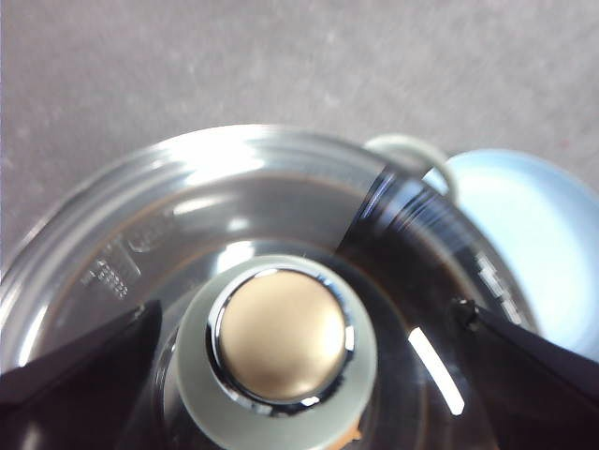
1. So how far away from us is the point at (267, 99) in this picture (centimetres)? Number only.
41.8
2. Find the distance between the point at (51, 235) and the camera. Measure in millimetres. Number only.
191
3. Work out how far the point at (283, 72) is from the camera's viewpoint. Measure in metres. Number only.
0.438
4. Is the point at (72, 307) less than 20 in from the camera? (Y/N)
Y
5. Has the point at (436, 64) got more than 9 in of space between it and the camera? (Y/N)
Y
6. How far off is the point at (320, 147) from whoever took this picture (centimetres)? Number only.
23.2
